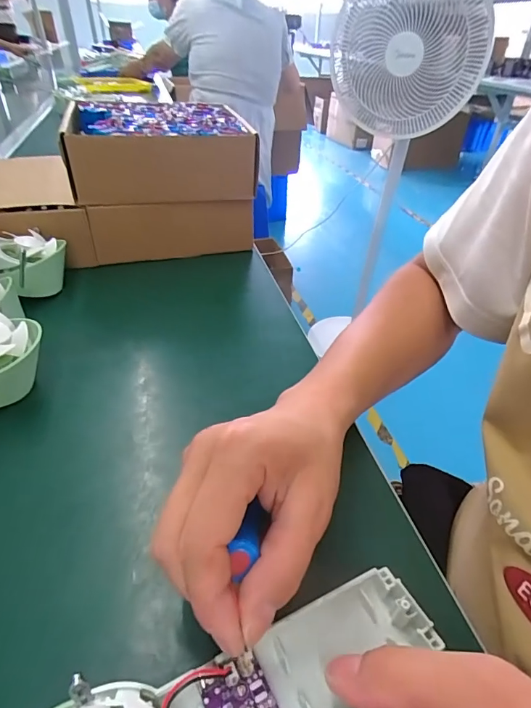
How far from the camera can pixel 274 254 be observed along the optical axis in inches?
56.63

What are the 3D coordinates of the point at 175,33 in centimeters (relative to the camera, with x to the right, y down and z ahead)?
(-37.2, -132.0, 169.2)

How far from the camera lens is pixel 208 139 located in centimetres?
44.1

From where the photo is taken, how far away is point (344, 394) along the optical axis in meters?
0.251

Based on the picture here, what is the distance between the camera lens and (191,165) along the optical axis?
0.447 metres

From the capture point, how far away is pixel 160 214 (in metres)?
0.477

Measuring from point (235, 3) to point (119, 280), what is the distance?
178.3 cm

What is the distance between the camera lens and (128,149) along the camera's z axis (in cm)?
42.5

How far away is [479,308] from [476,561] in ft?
0.566

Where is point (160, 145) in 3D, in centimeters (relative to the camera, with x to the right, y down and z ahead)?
(-11.0, -21.8, 43.0)

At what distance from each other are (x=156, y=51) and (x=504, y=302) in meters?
2.626

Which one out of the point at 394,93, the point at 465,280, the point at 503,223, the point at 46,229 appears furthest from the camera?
the point at 394,93

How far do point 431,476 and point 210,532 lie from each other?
0.295 meters

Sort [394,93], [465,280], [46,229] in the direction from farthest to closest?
[394,93]
[46,229]
[465,280]

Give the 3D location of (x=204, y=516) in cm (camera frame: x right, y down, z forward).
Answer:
(-2.4, 6.5, 16.4)

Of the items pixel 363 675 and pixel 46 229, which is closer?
pixel 363 675

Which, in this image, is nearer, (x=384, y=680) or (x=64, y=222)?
(x=384, y=680)

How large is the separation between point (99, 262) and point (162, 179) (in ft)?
0.412

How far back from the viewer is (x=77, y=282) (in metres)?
0.468

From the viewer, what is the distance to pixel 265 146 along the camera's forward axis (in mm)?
1906

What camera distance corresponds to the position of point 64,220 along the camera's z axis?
0.451 meters

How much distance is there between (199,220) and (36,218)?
0.175 metres

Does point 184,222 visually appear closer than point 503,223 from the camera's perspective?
No
